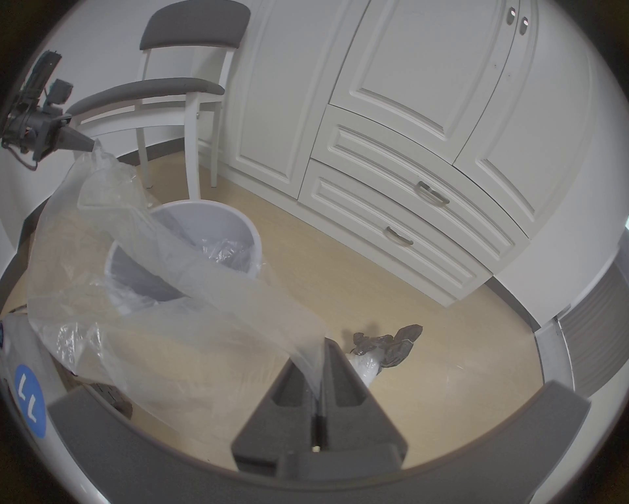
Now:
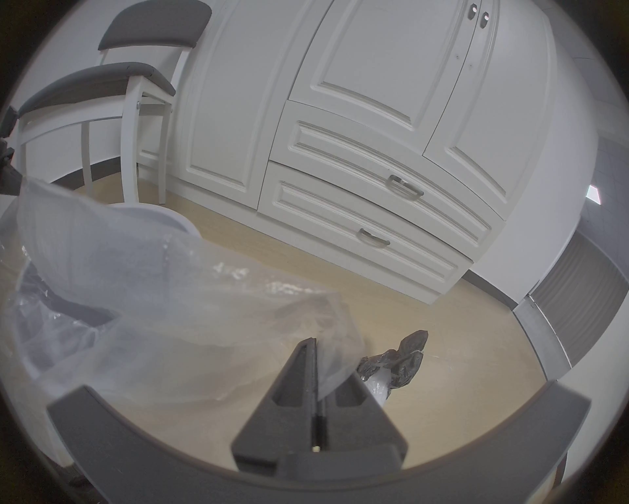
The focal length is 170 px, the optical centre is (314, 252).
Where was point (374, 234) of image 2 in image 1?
[400, 233]
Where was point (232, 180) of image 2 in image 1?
[277, 172]
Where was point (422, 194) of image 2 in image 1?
[448, 202]
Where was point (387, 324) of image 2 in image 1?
[397, 316]
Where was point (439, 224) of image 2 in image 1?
[462, 233]
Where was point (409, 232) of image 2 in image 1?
[432, 235]
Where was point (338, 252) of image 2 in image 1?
[365, 245]
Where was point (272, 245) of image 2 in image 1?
[308, 231]
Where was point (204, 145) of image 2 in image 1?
[253, 139]
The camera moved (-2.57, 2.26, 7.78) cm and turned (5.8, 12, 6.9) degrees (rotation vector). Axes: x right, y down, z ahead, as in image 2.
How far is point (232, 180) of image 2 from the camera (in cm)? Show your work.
In image 1: (277, 172)
Lens distortion: too large to triangulate
Depth by eye ≈ 53.1 cm
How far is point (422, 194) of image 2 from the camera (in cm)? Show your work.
In image 1: (448, 202)
Lens distortion: too large to triangulate
Depth by eye ≈ 41.5 cm
